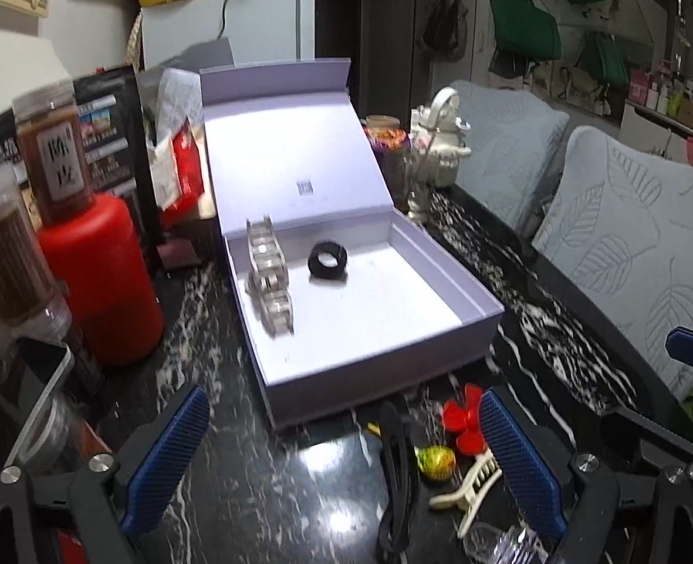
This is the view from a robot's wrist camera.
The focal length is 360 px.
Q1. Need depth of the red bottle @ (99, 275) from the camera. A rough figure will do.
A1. About 25 cm.

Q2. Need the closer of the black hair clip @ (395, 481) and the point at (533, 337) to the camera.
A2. Going with the black hair clip @ (395, 481).

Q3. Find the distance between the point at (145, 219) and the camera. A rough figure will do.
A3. Maybe 38 cm.

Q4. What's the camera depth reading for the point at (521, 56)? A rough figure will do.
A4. Its depth is about 156 cm.

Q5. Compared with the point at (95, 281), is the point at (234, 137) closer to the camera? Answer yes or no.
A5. no

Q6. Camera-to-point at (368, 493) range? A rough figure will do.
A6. Estimated at 23 cm.

